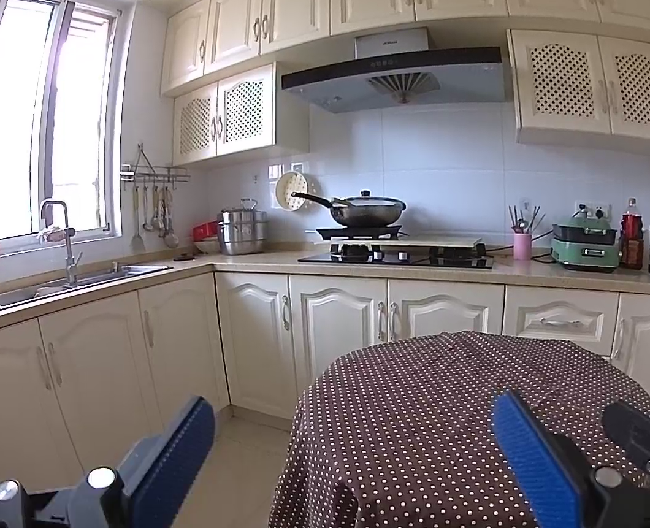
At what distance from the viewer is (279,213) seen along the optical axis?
7.011 feet

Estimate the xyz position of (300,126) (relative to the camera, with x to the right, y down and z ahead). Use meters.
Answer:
(-0.137, -0.738, 1.935)

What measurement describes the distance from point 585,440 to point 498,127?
5.133ft

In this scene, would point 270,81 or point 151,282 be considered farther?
point 270,81

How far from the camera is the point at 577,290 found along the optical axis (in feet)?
3.324

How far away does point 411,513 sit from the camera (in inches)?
12.00

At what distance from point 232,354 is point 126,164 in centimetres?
116.0

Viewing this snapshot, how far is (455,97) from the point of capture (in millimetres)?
1565

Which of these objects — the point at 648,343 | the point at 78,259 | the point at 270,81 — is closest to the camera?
the point at 648,343

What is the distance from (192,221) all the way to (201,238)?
0.532 feet

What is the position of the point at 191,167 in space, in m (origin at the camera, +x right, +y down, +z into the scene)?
(-0.811, -0.588, 2.137)

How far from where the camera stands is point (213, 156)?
6.382ft

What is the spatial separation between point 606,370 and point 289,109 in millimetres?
1787

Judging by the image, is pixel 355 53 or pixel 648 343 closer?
pixel 648 343

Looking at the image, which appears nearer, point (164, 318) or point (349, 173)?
point (164, 318)

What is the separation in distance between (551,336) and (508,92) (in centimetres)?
109.0

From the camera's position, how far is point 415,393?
54.8cm

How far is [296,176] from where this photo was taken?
2.041m

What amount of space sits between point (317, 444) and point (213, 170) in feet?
7.172

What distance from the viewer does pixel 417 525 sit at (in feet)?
0.974

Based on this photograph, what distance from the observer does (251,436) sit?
1590 mm

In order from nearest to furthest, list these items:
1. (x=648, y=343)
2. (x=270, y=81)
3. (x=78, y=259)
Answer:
(x=648, y=343), (x=78, y=259), (x=270, y=81)

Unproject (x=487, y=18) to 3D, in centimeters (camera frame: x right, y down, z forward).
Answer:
(60.6, -97.7, 114.7)
